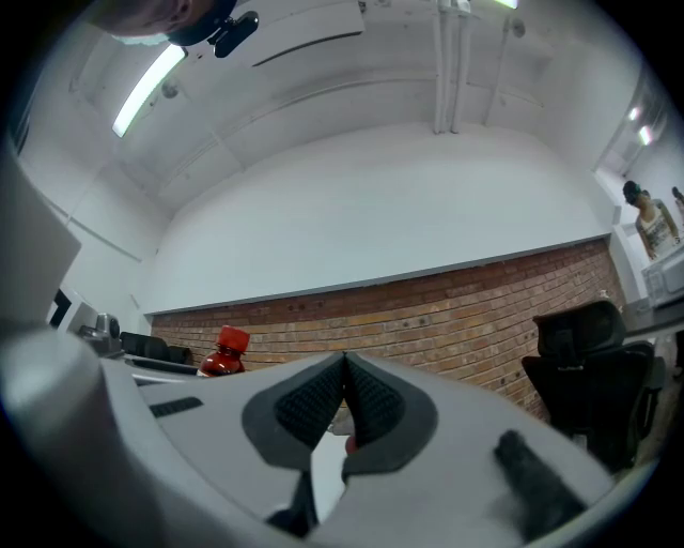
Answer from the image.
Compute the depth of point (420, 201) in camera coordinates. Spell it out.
Eight hundred eighty-eight millimetres

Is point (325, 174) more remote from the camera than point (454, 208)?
Yes

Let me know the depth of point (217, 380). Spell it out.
Fifty-two millimetres

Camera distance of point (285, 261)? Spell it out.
Nine hundred twenty-nine millimetres

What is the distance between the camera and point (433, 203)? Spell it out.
Eight hundred sixty-four millimetres

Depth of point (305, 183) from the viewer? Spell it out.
One thousand one hundred ninety-six millimetres

